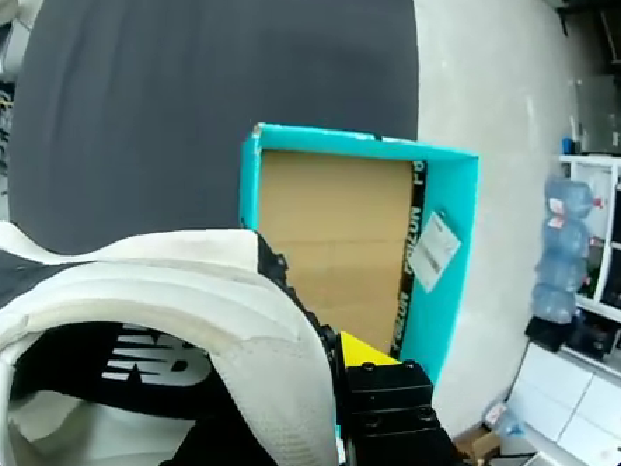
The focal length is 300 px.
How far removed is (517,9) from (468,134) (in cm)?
153.1

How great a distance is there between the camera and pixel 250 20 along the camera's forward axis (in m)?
0.362

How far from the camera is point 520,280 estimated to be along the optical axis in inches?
73.27

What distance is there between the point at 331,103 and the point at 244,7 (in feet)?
0.698

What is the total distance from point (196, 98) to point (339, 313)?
405 mm

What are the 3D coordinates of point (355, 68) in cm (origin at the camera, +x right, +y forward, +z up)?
(7.1, 42.5, 26.6)

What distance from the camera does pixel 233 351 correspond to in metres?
0.063

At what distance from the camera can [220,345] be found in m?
0.064

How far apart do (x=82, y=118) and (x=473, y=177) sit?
560 mm

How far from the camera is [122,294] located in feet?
0.214

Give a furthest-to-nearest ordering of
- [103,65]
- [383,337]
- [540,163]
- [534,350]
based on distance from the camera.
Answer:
[534,350]
[540,163]
[383,337]
[103,65]

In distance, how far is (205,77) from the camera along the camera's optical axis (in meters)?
0.364

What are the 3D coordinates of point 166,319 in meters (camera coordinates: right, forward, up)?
(-0.036, 0.065, -0.021)

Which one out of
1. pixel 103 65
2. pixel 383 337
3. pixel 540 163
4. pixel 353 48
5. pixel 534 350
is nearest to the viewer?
pixel 103 65

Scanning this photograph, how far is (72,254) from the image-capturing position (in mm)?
346

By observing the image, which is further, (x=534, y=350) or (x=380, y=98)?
(x=534, y=350)

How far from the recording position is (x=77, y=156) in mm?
326

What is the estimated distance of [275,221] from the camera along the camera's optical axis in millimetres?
427

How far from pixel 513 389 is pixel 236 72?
10.758 ft

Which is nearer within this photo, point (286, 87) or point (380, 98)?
point (286, 87)

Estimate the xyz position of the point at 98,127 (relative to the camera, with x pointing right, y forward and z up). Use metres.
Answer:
(-0.307, 0.329, 0.150)

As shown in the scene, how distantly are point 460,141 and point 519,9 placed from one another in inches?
64.71

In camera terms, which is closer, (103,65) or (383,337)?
(103,65)
